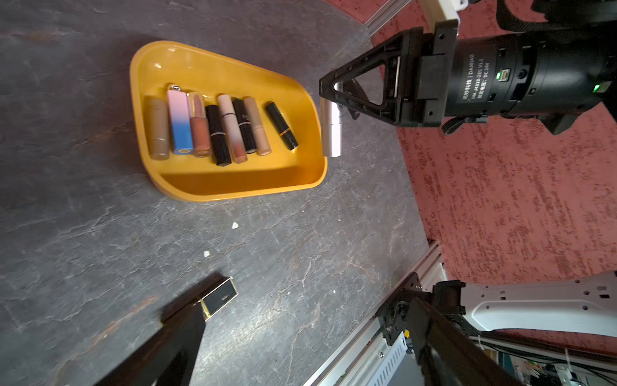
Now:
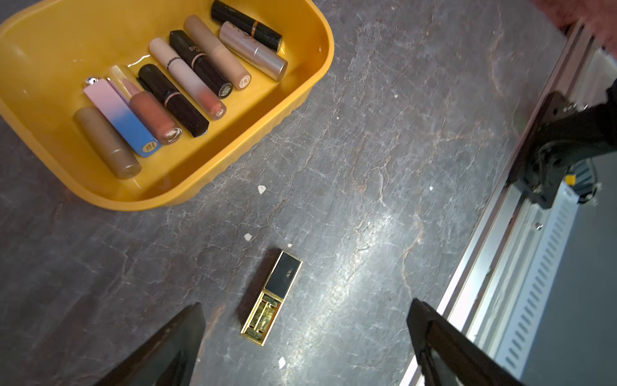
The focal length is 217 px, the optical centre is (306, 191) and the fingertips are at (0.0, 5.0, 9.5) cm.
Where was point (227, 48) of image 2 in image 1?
[264, 130]
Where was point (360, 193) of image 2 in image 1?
[293, 268]
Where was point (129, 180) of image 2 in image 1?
[155, 161]
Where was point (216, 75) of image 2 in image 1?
[249, 140]
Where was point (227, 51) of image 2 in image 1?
[264, 132]
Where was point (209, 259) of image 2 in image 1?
[168, 253]
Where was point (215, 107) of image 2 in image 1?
[241, 157]
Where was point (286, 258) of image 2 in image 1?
[228, 285]
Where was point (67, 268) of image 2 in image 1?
[51, 191]
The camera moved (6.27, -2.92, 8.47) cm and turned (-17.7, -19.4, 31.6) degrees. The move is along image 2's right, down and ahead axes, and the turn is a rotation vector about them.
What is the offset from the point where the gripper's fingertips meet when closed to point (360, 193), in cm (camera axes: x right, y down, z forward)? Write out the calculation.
Match in image 1: (293, 268)
Lens distortion: small, but non-square pixels can throw off triangulation
Depth by eye: about 26.0 cm
Right of the camera = (x - centre x) * depth / focal length = (360 - 306) * 26.0 / 217 = 6.5 cm
Down from the camera = (y - centre y) * depth / focal length = (193 - 191) * 26.0 / 217 = 0.2 cm
Offset = (right, down, depth) - fingertips = (6.5, 0.2, 26.0) - (0.0, 5.0, 9.5) = (6.5, -4.8, 16.5) cm
Between the fingers? no
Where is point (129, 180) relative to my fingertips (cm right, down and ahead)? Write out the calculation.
Match in image 1: (155, 161)
Lens distortion: small
Without the rotation = (155, 161) rotated by (17.7, 19.4, -31.6) degrees = (229, 159)
Shift in x = 229 - 129 = 100 px
Pixels from centre = 229 - 306 = -77 px
Depth = (focal length * move right - pixels from centre * move ahead) / shift = (217 * 6.27 - (-77) * 8.47) / 100 = (1360.59 - (-652.19)) / 100 = 2012.78 / 100 = 20.1 cm
Right of the camera = (x - centre x) * depth / focal length = (129 - 306) * 20.1 / 217 = -16.4 cm
Down from the camera = (y - centre y) * depth / focal length = (180 - 191) * 20.1 / 217 = -1.0 cm
Offset = (right, down, depth) - fingertips = (-16.4, -1.0, 20.1) - (0.0, 5.0, 9.5) = (-16.4, -6.0, 10.6) cm
Between the fingers? no
